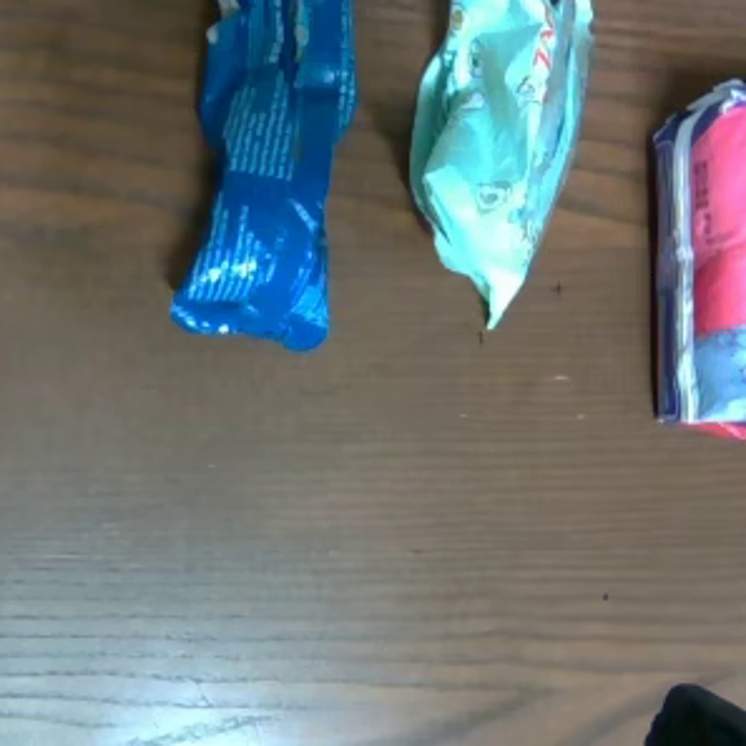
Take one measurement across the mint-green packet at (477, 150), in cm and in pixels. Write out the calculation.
Physical size ≈ 5.6 cm
Opposite edges: (414, 139), (567, 166)
Size in pixels = √((567 - 414)² + (166 - 139)²) = 155 px
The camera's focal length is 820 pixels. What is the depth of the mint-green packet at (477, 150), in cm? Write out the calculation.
Depth = focal length × physical size / size in pixels = 820 × 5.6 / 155 = 29.6 cm
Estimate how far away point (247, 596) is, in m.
0.311
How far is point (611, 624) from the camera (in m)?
0.335
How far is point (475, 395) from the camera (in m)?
0.322
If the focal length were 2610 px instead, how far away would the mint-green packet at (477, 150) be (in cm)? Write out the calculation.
Depth = focal length × physical size / size in pixels = 2610 × 5.6 / 155 = 94.3 cm
